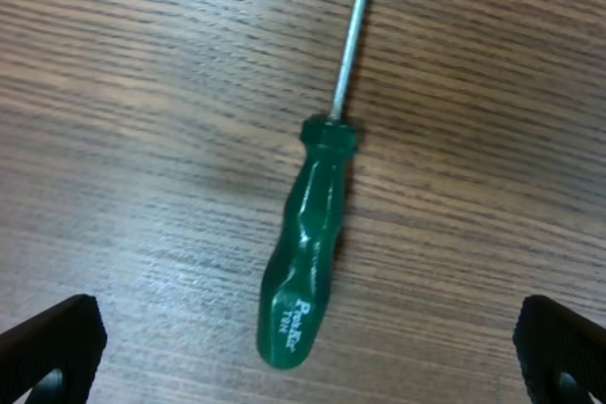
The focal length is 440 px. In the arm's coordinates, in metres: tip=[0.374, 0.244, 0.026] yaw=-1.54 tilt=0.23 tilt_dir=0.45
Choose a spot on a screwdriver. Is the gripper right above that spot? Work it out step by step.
Screwdriver: pixel (294, 286)
Going straight down, the gripper lands at: (316, 270)
Error right in the image ≈ -0.006 m
Error up in the image ≈ -0.004 m
Image right, in the arm's axes = (cos(yaw), sin(yaw)) = (cos(-1.54), sin(-1.54)) = (0.031, -1.000)
Image up, in the arm's axes = (-sin(yaw), cos(yaw)) = (1.000, 0.031)
Move = error right * image right + error up * image up = -0.006 * (0.031, -1.000) + (-0.004) * (1.000, 0.031) = (-0.004, 0.006) m
Goal = tip + move = (0.374, 0.244) + (-0.004, 0.006) = (0.370, 0.250) m
Length of the move = sqrt((-0.004)^2 + 0.006^2) = 0.007 m
Lined up (within 0.02 m)? 0.007 < 0.02, so yes
